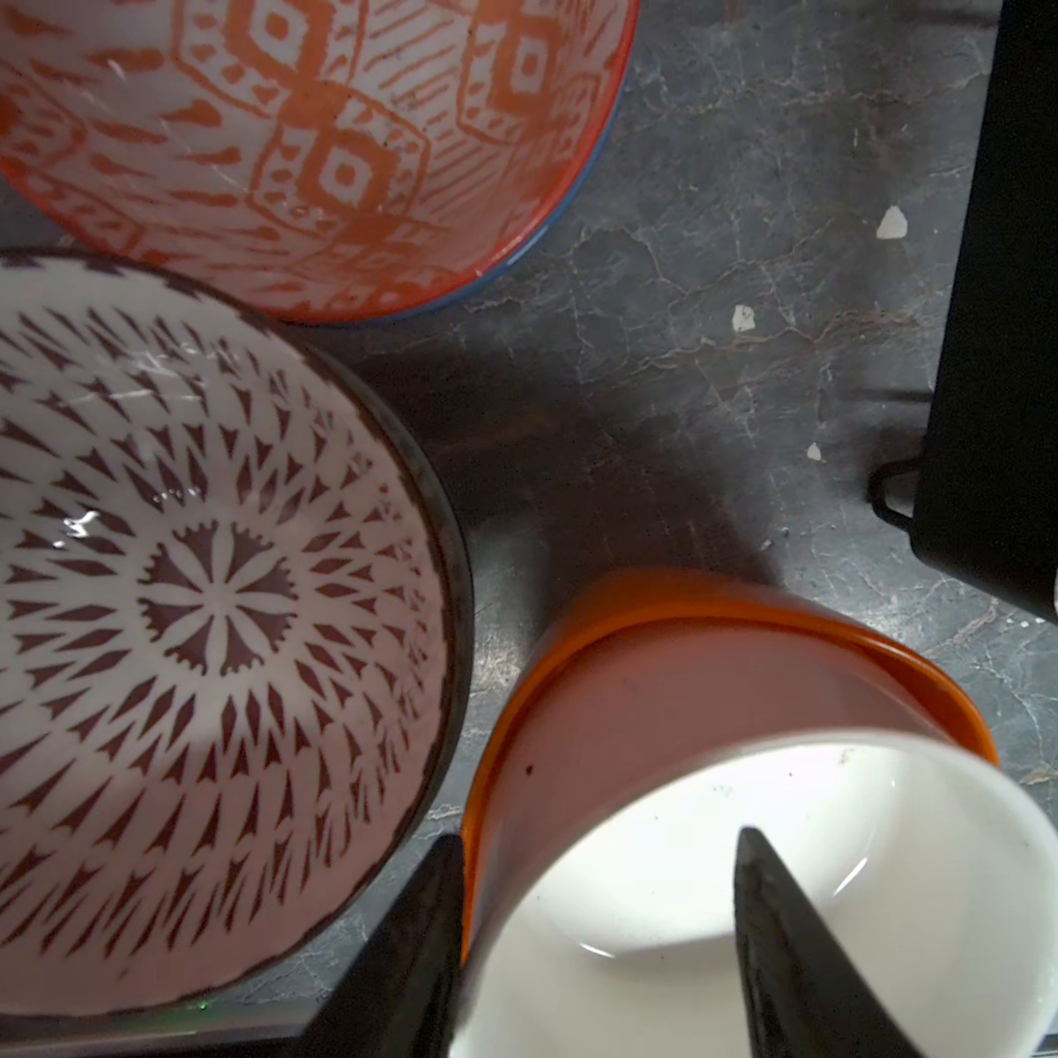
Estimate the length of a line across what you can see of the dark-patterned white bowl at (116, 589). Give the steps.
Real size: about 11.3 cm
Edge pixels: (115, 264), (115, 1009)
Size in the image = 1009 - 264 = 745 px
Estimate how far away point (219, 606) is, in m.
0.137
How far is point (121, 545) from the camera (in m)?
0.131
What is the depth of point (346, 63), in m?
0.135
